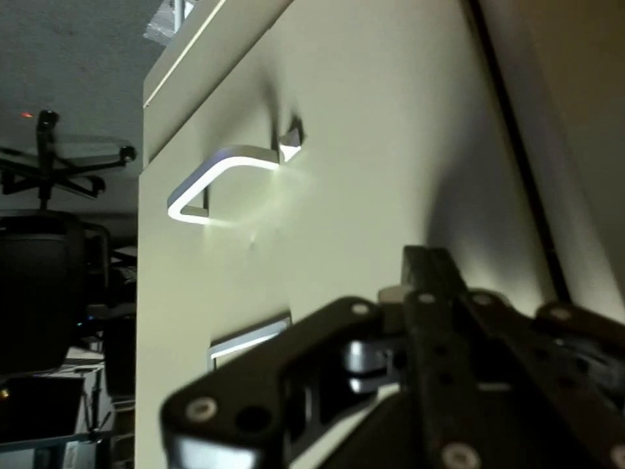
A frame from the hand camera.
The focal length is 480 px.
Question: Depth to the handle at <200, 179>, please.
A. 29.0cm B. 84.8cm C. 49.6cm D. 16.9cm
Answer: A

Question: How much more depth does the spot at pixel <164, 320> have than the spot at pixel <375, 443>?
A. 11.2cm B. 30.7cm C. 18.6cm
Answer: B

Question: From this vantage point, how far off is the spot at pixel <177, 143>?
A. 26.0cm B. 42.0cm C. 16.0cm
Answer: B

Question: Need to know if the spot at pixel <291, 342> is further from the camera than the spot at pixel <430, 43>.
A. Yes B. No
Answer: B

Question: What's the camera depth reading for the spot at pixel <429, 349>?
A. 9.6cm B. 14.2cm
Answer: A

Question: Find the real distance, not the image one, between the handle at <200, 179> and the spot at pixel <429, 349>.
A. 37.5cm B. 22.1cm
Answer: B

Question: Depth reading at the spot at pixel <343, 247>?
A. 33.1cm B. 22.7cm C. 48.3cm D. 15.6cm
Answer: B

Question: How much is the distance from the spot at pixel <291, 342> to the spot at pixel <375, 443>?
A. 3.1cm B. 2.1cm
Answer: A

